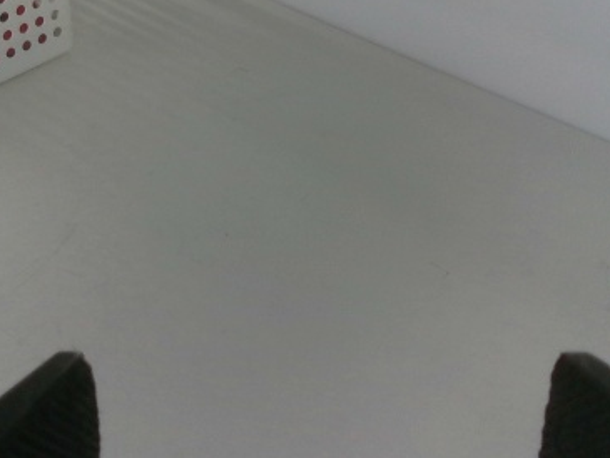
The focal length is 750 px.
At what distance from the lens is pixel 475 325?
46.9 centimetres

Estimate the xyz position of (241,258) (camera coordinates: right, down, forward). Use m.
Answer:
(-0.042, 0.019, 0.498)

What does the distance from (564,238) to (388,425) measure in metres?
0.201

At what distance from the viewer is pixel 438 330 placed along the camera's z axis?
464mm

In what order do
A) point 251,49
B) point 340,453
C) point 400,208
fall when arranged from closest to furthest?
point 340,453
point 400,208
point 251,49

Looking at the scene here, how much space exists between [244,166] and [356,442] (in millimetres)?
235

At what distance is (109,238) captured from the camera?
1.651 ft

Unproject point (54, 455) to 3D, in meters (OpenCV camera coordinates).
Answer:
(-0.033, 0.029, 0.099)

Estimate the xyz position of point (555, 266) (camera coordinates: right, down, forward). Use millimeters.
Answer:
(166, 25, 507)

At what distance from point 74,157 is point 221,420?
9.84 inches

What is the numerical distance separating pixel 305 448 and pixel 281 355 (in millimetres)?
61

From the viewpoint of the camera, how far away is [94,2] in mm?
734

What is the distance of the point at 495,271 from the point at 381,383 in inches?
4.78

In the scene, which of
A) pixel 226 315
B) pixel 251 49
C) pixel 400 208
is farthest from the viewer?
pixel 251 49

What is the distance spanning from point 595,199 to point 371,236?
17.2 centimetres

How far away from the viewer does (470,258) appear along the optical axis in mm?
510

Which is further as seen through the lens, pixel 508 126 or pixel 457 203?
pixel 508 126

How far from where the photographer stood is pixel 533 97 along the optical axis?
64.3 cm

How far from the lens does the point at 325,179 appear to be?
55.8 cm

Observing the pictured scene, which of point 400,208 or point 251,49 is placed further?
point 251,49

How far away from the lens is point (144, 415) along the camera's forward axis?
1.347 feet

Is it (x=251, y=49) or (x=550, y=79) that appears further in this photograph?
(x=251, y=49)

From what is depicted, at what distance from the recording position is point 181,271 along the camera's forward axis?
487mm
